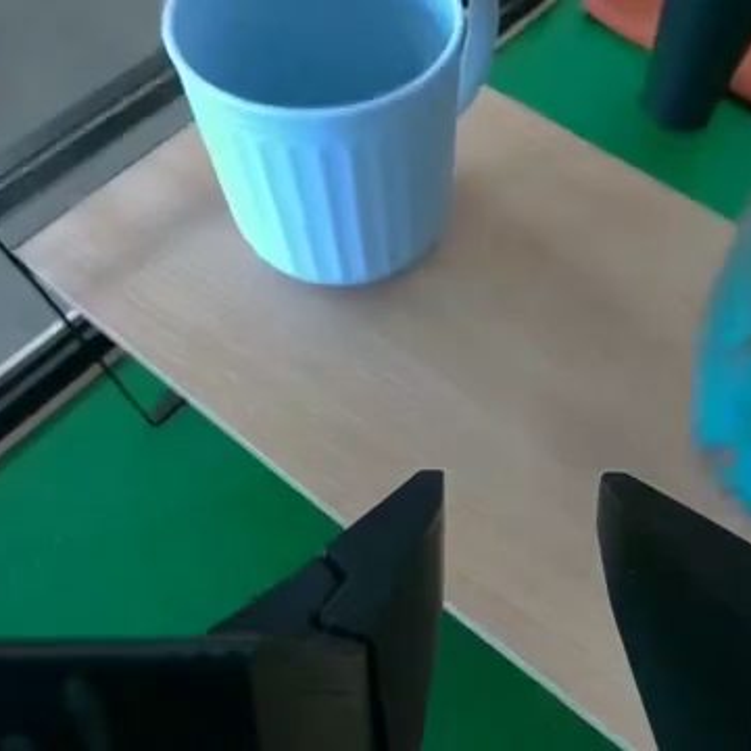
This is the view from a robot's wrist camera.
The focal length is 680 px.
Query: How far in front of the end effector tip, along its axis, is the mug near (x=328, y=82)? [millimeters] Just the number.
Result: 167
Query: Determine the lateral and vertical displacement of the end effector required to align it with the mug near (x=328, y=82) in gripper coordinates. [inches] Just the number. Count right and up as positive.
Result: [-2.3, 2.9]
